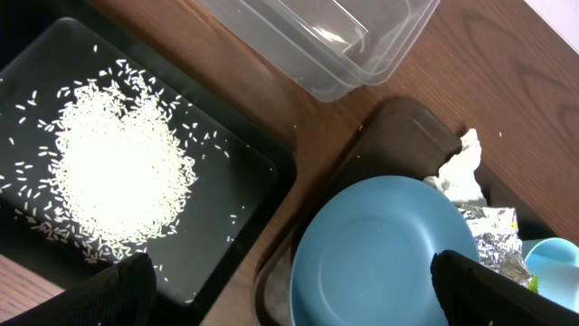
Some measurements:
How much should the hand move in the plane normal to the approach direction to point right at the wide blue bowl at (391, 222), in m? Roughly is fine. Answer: right: 0.11 m, then down: 0.13 m
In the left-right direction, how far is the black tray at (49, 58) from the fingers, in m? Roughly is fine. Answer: left: 0.21 m
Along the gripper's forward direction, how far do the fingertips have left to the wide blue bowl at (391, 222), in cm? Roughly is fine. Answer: around 19 cm
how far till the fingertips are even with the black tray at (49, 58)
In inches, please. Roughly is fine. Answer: around 8 in
